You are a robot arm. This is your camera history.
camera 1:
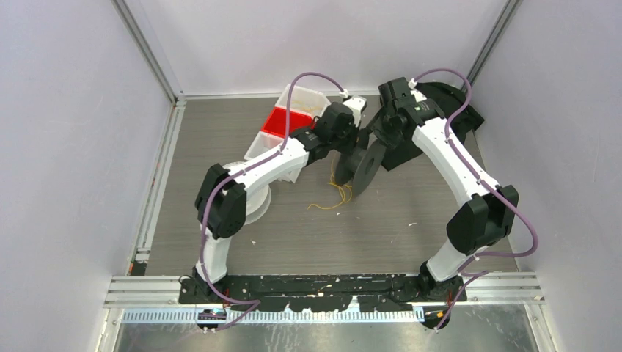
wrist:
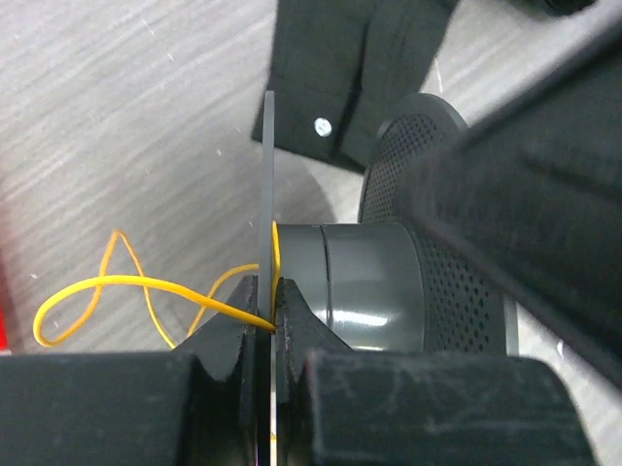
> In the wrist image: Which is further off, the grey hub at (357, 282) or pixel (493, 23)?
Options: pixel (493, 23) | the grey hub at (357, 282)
pixel (493, 23)
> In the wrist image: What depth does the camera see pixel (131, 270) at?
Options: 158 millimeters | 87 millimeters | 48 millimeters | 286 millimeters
286 millimeters
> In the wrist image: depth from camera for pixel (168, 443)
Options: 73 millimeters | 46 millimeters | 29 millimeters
29 millimeters
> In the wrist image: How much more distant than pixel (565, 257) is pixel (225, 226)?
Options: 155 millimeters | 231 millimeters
231 millimeters
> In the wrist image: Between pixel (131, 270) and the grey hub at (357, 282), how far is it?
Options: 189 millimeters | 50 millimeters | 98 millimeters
189 millimeters
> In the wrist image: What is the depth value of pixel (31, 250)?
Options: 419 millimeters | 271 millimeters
271 millimeters
